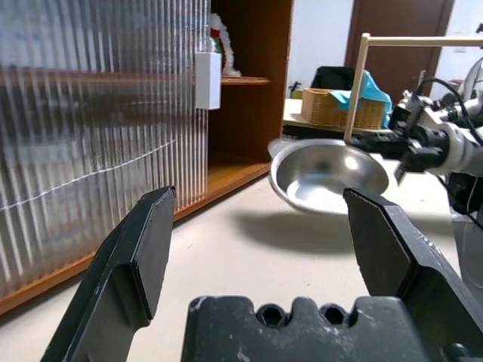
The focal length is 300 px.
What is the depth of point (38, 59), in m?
0.20
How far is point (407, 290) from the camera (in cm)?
7.1
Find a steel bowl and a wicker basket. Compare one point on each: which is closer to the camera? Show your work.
Steel bowl: pixel (311, 170), depth ≈ 38.4 cm
Wicker basket: pixel (321, 111), depth ≈ 118.0 cm
Comparison: 38.4 < 118.0
Closer: steel bowl
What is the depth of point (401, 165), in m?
0.37
